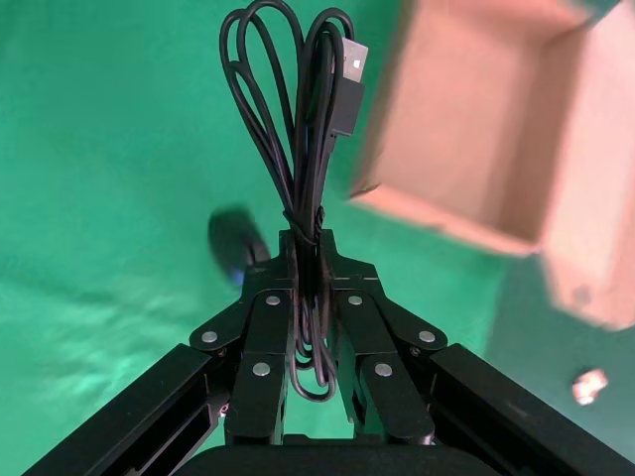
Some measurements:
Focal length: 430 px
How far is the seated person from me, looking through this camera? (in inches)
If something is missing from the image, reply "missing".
missing

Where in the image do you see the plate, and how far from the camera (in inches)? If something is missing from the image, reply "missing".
missing

